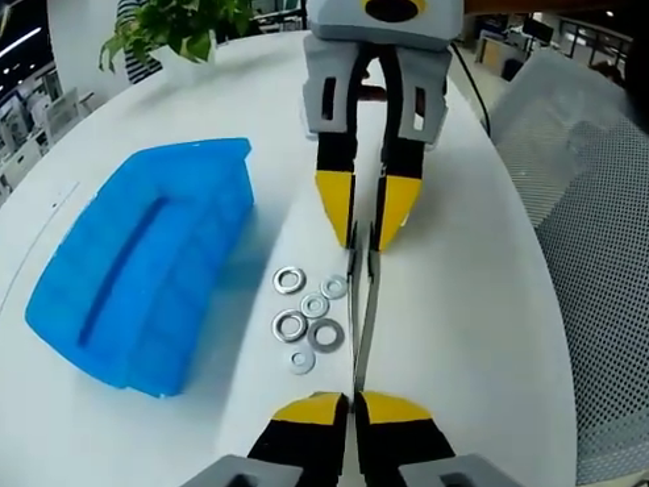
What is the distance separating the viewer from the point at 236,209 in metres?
0.181

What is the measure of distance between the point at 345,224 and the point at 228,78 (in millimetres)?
573

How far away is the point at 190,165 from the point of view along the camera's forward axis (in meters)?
0.198

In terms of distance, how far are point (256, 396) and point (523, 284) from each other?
0.582 feet

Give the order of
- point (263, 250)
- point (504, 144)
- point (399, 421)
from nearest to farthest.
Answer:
point (399, 421)
point (263, 250)
point (504, 144)

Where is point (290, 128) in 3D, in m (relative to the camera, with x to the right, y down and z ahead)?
(-0.041, -0.134, 0.303)

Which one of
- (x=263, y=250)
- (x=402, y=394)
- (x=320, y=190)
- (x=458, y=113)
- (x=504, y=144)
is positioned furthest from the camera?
(x=458, y=113)

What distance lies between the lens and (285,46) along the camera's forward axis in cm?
81.5

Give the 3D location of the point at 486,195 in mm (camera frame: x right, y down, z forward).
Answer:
(140, -45, 213)

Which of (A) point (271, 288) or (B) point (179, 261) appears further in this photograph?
(A) point (271, 288)

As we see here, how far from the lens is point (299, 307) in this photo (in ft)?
0.498

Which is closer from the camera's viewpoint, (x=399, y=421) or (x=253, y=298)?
(x=399, y=421)

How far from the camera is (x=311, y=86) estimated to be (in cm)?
14.2

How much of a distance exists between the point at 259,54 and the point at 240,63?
0.127 meters

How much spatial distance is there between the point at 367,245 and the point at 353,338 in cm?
6.5

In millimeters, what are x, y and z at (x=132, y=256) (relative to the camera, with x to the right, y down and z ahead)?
(-154, 6, 184)

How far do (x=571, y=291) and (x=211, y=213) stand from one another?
0.901ft

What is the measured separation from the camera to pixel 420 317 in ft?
0.469

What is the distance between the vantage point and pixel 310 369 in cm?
12.7

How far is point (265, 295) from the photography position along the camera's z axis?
0.518ft

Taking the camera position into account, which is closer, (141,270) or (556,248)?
(141,270)

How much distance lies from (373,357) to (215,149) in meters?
0.172

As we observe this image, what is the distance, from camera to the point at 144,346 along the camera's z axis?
93 mm
